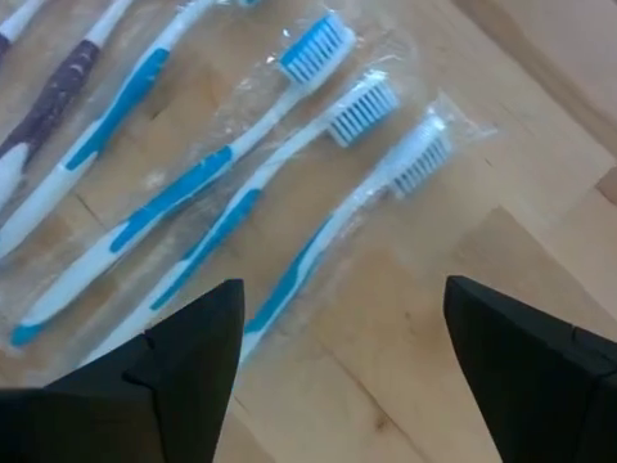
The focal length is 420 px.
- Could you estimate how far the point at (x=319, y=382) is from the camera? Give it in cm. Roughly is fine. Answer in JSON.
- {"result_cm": 16}
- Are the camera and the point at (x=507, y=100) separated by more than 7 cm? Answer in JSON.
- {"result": true}
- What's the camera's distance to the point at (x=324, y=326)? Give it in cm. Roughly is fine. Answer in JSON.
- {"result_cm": 16}
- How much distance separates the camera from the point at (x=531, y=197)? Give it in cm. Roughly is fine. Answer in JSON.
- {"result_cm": 16}
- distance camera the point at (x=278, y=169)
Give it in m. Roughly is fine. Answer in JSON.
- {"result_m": 0.16}
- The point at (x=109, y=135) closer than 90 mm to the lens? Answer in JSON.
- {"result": false}
